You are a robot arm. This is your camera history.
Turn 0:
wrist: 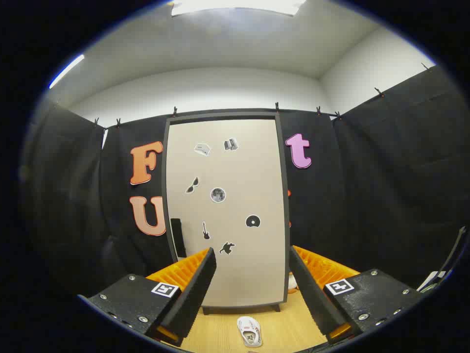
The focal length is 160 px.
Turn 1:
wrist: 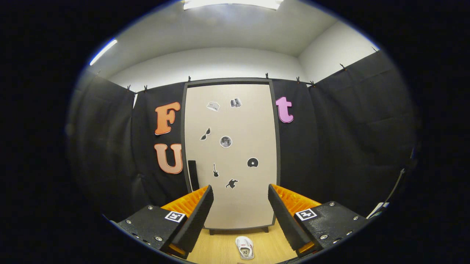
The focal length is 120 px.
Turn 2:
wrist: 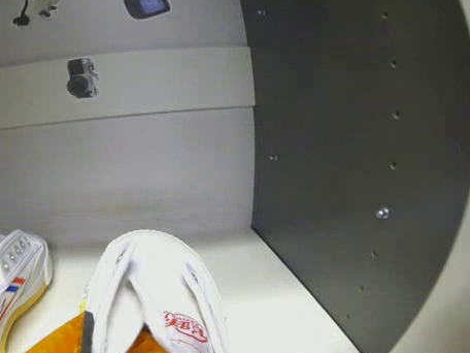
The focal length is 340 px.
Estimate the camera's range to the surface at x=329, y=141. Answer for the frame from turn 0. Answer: 1016 mm
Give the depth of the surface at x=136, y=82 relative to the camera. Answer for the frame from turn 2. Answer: 328 mm
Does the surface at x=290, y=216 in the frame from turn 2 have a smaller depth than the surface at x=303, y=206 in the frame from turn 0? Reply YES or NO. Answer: YES
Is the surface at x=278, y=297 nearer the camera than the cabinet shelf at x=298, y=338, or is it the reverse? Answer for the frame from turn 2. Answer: the cabinet shelf at x=298, y=338
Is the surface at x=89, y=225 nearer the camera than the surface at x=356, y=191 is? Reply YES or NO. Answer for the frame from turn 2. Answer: NO
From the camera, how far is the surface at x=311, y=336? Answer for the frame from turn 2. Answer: 218 mm
